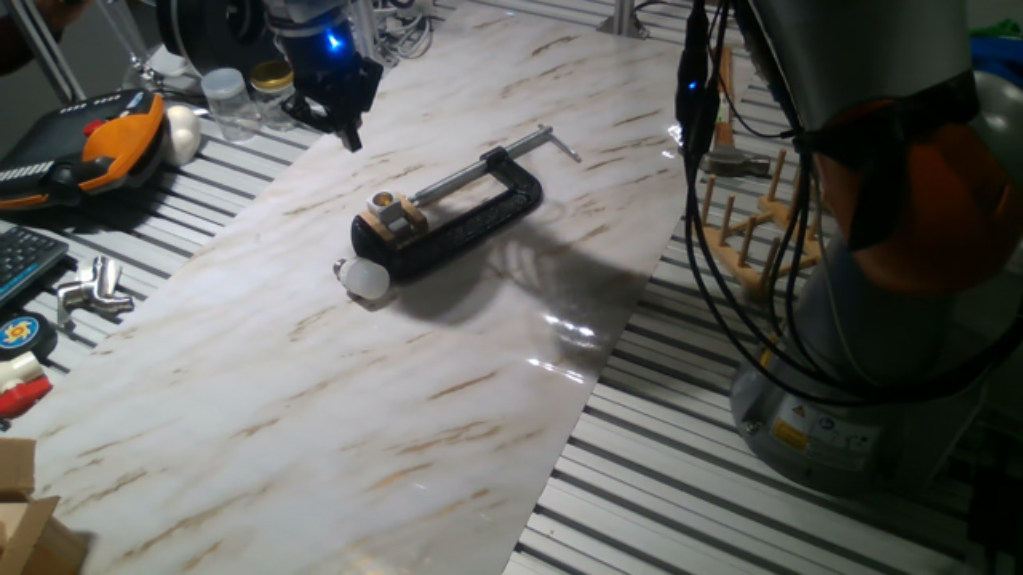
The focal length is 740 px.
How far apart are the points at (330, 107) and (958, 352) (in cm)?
67.5
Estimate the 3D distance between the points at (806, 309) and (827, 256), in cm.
5.3
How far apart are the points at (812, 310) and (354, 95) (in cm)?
54.0
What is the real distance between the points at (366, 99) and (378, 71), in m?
0.036
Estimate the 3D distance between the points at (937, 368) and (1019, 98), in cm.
23.6
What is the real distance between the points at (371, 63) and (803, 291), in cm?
53.0
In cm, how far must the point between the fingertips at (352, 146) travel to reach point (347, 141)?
2.4
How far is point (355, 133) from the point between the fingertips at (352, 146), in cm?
2.6
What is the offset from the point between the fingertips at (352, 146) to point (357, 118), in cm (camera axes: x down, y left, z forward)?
-2.5, -1.3, -3.5
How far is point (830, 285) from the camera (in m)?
0.677
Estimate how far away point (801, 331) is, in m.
0.690
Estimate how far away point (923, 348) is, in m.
0.640
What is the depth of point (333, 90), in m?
0.810
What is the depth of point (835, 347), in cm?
66.2
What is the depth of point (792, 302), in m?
0.712
